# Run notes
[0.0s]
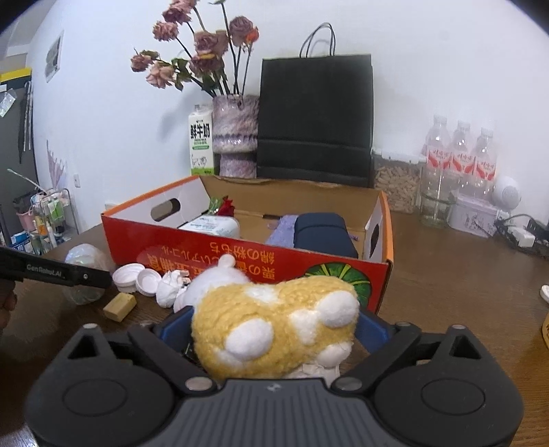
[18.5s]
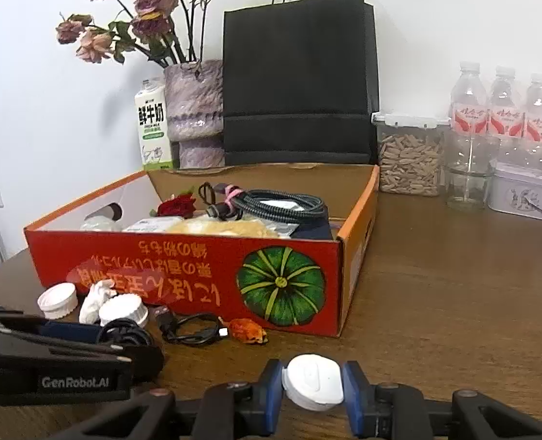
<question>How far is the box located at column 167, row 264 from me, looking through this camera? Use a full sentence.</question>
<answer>From where the picture was taken, the box located at column 167, row 264 is about 25.3 centimeters away.</answer>
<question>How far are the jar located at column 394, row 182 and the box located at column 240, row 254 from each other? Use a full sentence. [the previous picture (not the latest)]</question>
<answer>The real-world distance between the jar located at column 394, row 182 and the box located at column 240, row 254 is approximately 40.5 centimeters.</answer>
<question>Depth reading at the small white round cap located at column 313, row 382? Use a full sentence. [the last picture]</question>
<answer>The distance between the lens and the small white round cap located at column 313, row 382 is 12.0 centimeters.</answer>
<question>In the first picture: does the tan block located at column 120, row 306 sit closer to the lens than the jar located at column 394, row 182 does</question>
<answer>Yes.</answer>
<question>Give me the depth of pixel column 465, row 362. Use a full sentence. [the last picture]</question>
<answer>The scene depth at pixel column 465, row 362 is 18.9 centimeters.</answer>
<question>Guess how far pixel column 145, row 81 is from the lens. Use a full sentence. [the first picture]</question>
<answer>The depth of pixel column 145, row 81 is 73.5 centimeters.</answer>
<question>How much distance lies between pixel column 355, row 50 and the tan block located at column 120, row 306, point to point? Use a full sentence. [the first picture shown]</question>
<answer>The distance of pixel column 355, row 50 from the tan block located at column 120, row 306 is about 68.3 centimeters.</answer>
